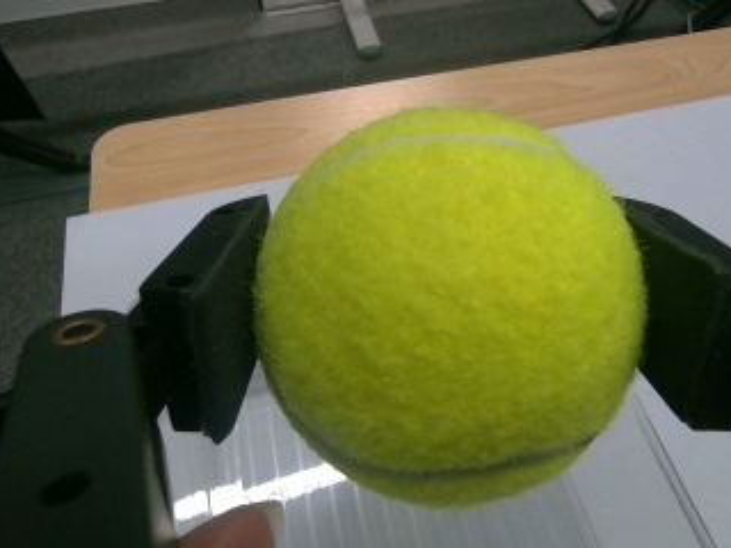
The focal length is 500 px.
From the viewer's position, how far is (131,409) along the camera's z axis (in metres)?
0.063

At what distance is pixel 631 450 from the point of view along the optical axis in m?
0.215

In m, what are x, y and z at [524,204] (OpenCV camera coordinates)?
(0.024, -0.011, 0.074)

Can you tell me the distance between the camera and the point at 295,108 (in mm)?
378

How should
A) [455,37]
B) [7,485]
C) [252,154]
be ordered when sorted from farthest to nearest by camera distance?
1. [455,37]
2. [252,154]
3. [7,485]

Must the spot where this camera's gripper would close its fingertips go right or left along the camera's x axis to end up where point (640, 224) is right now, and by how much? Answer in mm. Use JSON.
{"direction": "right", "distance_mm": 40}

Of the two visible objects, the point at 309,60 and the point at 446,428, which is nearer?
the point at 446,428

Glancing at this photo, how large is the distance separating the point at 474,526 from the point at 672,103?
0.355m

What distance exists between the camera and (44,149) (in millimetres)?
1173

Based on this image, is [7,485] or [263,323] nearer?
[7,485]

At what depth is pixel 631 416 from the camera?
223mm

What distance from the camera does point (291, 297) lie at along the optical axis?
8.4cm

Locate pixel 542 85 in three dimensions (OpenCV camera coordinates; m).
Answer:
(0.143, -0.152, 0.388)

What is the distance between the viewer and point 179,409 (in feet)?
0.275

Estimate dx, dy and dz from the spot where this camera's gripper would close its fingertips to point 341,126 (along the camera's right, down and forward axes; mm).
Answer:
(-30, -104, 260)

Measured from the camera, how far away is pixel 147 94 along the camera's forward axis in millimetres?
1391

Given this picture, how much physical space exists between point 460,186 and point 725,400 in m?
0.057

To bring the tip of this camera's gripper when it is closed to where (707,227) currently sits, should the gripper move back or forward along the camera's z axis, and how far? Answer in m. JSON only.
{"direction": "forward", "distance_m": 0.174}

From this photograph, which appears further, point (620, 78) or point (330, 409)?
point (620, 78)

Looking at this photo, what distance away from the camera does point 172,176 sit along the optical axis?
34.5 centimetres

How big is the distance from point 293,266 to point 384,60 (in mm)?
1520

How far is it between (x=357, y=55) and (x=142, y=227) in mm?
1338

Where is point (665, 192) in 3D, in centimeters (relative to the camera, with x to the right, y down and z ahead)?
(18.9, -5.1, 29.7)

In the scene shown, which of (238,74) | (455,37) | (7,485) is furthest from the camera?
(455,37)

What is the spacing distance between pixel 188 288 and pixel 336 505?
0.535 feet

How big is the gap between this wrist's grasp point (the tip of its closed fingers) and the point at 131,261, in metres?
0.226

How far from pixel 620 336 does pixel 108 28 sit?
184.1 centimetres
